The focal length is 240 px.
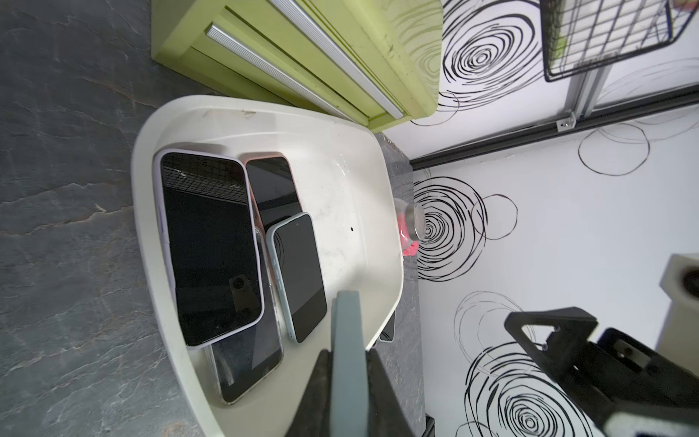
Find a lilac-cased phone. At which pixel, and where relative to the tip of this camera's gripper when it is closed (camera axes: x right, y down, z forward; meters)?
(209,242), offset (-0.119, -0.033, 0.116)

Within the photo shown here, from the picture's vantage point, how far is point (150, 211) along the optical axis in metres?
0.14

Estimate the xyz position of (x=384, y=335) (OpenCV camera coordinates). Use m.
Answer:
(0.078, 0.221, 0.506)

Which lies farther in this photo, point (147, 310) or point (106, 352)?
point (147, 310)

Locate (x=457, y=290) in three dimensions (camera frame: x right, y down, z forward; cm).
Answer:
(32.1, 19.0, 71.3)

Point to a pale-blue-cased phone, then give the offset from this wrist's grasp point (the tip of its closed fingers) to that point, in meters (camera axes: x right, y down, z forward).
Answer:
(299, 272), offset (-0.059, 0.009, 0.206)

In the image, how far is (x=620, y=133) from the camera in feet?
1.84

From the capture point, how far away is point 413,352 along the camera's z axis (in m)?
0.63

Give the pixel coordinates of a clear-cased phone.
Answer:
[246,367]

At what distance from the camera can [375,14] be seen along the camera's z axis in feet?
0.63

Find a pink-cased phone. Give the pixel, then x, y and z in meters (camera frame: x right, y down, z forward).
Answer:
[272, 185], at (-0.090, -0.040, 0.295)

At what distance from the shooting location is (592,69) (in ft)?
0.77

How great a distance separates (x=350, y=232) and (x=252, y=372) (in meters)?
0.24

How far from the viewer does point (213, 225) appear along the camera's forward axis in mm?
216

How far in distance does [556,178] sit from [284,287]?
71.2 cm

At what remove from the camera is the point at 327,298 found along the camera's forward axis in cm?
36.6

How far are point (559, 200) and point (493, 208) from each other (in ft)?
0.47

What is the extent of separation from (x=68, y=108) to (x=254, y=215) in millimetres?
152

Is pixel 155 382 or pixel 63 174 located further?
pixel 155 382

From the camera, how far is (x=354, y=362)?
0.08 metres

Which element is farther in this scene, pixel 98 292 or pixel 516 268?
pixel 516 268
